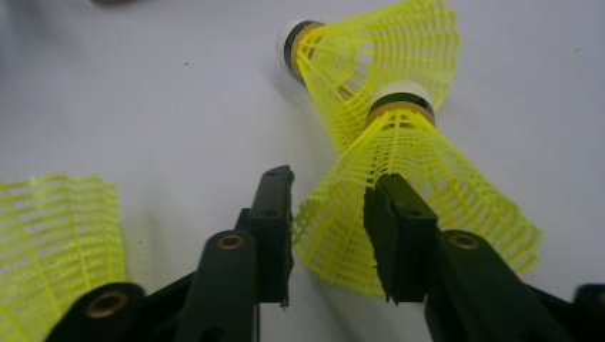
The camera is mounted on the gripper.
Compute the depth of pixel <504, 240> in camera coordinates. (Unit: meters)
~0.093 meters
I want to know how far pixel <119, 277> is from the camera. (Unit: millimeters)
~97 millimeters
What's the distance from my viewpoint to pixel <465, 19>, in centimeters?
~18.1 centimeters
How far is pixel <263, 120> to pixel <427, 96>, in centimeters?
~7.8 centimeters
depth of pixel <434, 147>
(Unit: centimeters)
~9.2 centimeters
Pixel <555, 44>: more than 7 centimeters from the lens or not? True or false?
True
